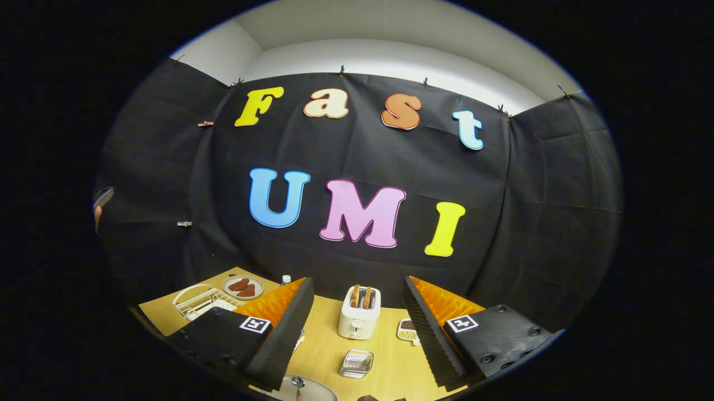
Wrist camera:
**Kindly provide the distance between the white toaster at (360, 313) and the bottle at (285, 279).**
~281 mm

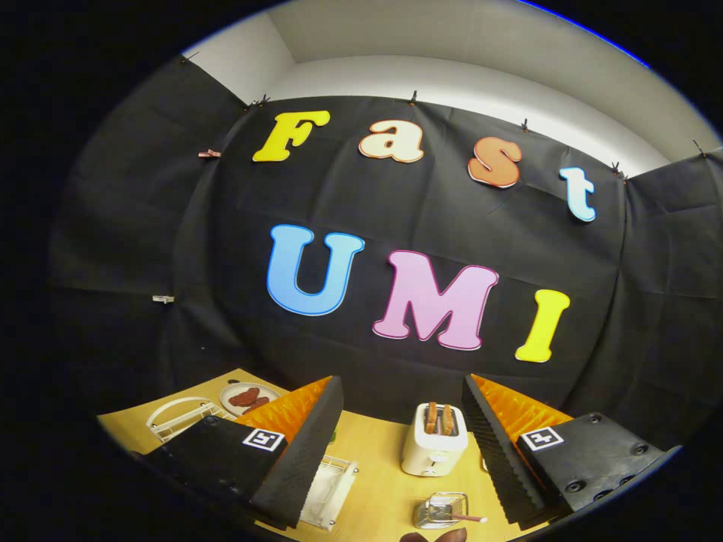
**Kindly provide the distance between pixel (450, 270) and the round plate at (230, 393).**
~821 mm

